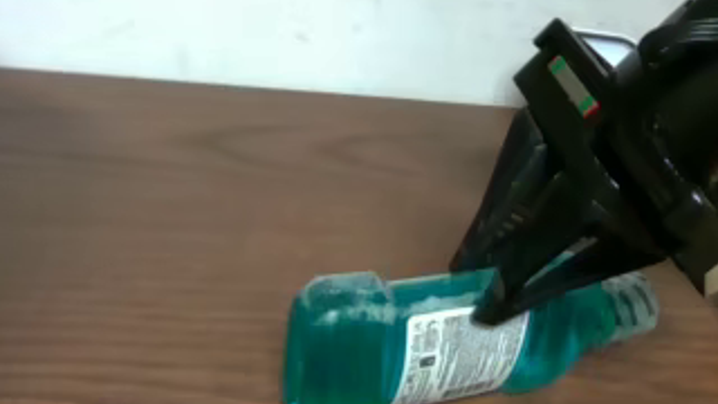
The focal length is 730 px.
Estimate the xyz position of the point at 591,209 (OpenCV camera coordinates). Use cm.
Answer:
(7.8, 0.3, 23.7)

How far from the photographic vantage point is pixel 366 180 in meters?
0.505

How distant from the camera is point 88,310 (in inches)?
14.76

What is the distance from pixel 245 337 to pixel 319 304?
0.299ft

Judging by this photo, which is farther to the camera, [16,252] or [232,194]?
[232,194]

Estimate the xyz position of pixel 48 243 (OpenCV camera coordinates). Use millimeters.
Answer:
(-160, 22, 419)

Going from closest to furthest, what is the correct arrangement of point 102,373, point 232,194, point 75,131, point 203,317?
point 102,373, point 203,317, point 232,194, point 75,131

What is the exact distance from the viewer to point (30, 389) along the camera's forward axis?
330 mm

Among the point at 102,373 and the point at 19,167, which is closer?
the point at 102,373

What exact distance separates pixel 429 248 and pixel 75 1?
331 mm

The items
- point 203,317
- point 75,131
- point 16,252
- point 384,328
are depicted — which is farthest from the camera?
point 75,131

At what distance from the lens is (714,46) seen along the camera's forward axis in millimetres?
216

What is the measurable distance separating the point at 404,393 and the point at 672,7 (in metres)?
0.455

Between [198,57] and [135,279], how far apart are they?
258mm

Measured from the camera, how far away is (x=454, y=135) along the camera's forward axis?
0.579 metres

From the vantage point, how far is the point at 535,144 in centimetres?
26.7

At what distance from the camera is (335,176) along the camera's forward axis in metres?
0.508

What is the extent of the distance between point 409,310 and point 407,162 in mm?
257

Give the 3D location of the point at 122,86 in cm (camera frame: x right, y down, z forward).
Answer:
(-17.4, -8.7, 59.8)

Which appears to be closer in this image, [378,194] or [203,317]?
[203,317]

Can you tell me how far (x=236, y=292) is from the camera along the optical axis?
0.394 meters

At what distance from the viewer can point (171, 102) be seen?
58.0cm

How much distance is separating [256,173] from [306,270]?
0.111 meters
